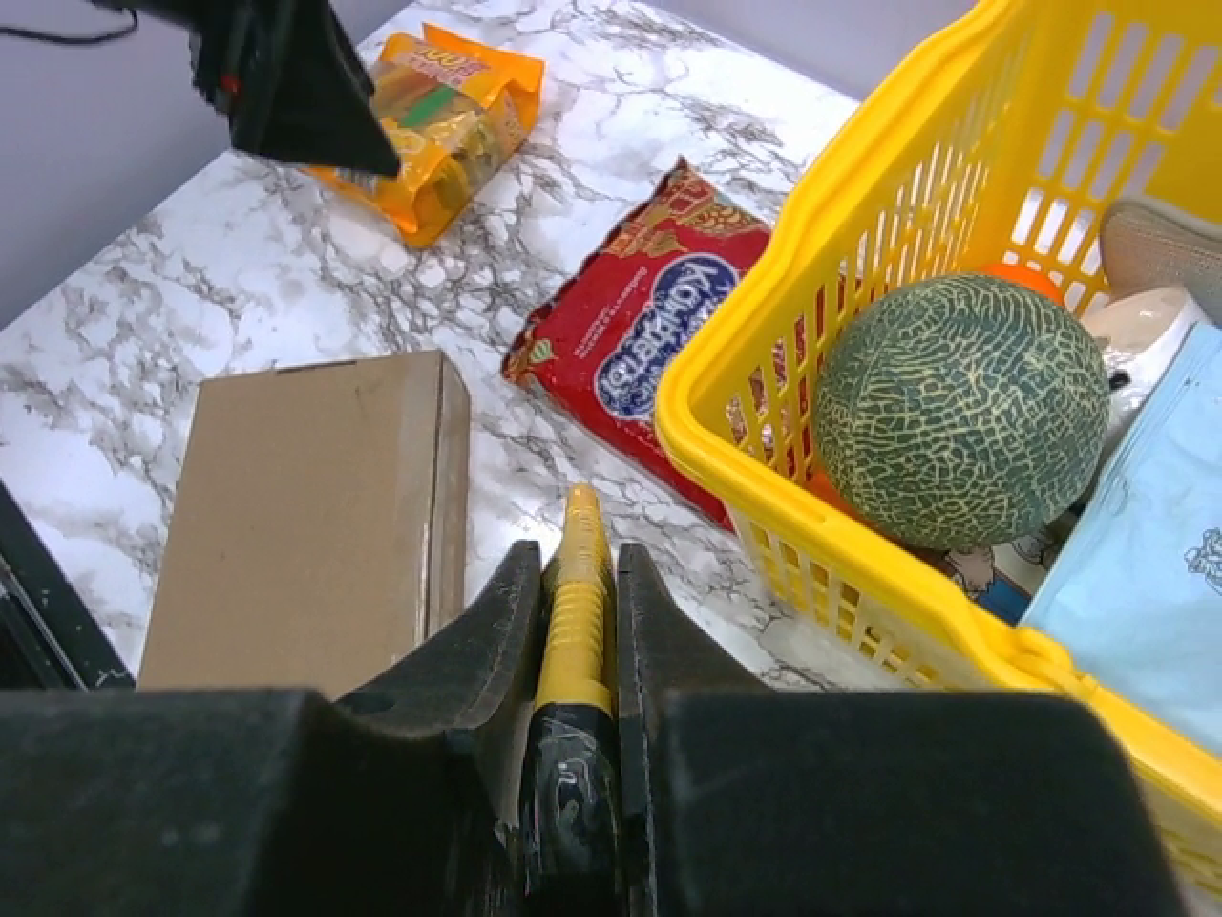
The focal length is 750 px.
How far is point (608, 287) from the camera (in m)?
0.53
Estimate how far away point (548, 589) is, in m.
0.12
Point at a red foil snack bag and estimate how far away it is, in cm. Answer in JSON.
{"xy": [596, 348], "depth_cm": 51.6}
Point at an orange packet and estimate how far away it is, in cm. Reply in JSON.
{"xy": [455, 100], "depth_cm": 60.2}
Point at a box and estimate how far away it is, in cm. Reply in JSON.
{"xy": [316, 553], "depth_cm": 46.1}
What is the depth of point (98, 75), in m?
0.64
